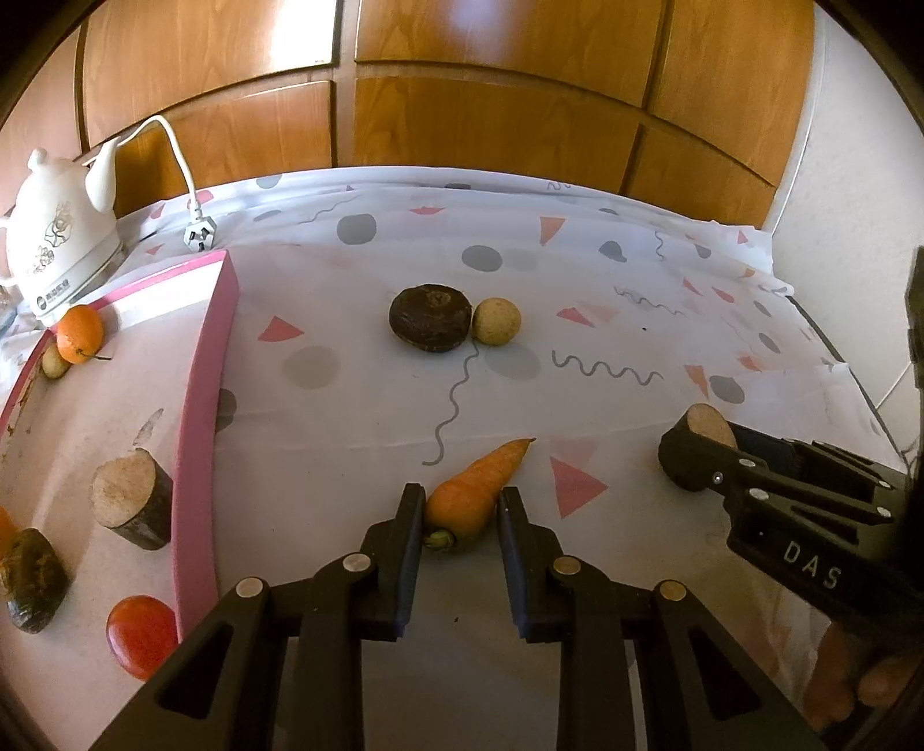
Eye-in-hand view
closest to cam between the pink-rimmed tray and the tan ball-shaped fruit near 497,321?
The pink-rimmed tray.

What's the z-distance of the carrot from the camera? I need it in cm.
11.1 centimeters.

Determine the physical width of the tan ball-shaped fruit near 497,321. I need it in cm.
2.6 centimeters.

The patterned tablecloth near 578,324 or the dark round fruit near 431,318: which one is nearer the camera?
The dark round fruit.

